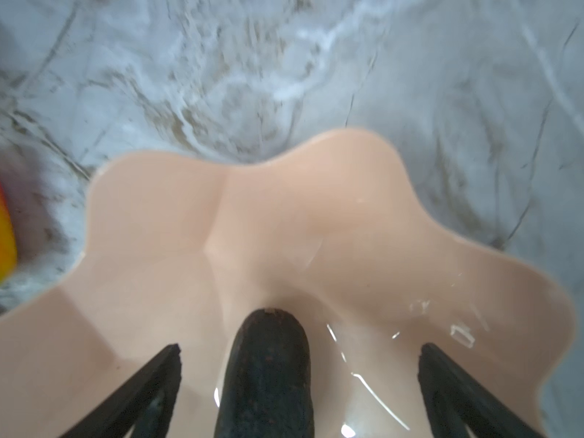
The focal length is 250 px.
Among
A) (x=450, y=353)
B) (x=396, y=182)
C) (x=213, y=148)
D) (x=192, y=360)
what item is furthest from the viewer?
(x=213, y=148)

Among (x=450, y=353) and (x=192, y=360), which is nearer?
(x=450, y=353)

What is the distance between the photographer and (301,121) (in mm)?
167

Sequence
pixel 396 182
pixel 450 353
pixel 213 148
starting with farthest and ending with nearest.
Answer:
pixel 213 148, pixel 450 353, pixel 396 182

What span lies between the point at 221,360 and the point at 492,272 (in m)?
0.148

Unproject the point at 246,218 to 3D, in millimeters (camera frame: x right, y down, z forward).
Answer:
(-23, 0, 125)

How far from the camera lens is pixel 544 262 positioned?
159 mm

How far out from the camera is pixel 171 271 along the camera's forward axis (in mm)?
129

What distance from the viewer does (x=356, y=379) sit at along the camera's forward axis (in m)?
0.146

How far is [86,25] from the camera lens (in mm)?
172

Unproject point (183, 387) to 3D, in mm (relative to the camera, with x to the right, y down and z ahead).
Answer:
(-61, 89, 142)

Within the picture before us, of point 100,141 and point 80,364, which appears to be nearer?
point 80,364

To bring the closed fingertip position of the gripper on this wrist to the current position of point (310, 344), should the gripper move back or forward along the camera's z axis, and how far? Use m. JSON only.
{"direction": "forward", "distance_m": 0.053}

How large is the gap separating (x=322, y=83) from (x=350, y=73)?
2.1cm

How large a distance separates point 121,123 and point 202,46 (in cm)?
7.4

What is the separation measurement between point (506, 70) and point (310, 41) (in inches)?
5.56

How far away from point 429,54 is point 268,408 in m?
0.223

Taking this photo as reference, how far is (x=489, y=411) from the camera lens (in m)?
0.061

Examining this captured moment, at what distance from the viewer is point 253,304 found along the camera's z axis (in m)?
0.148

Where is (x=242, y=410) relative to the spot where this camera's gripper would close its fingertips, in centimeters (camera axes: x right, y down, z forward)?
(-2.3, 2.7, 1.2)

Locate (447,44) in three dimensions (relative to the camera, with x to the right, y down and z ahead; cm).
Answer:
(11.1, -11.7, 17.0)

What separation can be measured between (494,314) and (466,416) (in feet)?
0.191

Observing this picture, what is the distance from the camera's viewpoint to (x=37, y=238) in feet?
0.536

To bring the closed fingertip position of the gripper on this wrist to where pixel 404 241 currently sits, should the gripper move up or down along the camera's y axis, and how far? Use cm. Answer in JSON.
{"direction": "up", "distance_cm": 3.9}

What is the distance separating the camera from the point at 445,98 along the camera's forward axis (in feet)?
0.548

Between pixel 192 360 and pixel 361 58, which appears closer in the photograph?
pixel 192 360

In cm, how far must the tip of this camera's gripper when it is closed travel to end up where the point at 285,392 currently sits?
2.9
